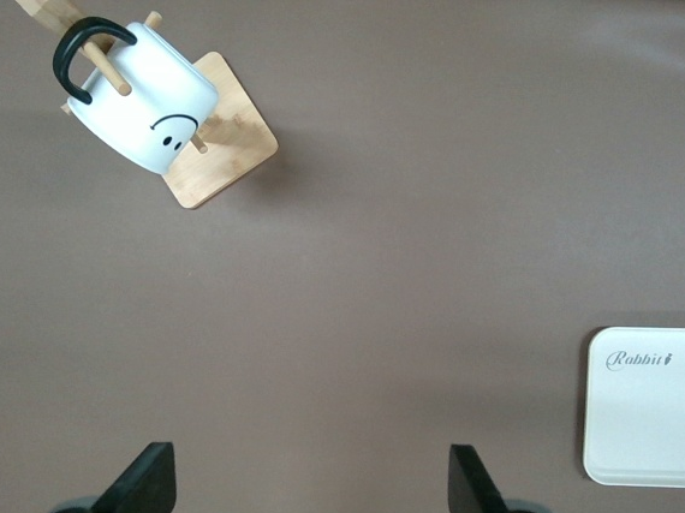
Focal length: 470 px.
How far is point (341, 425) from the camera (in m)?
0.660
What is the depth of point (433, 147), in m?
0.631
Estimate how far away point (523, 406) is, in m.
0.647
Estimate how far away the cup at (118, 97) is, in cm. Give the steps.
Actual span ≈ 8.9 cm
Endpoints: (93, 132), (163, 40)
Span in the image = √((163 - 93)² + (132 - 40)²) = 116 px
Depth = focal length · actual span / span in the image = 470 · 8.9 / 116 = 36.1 cm
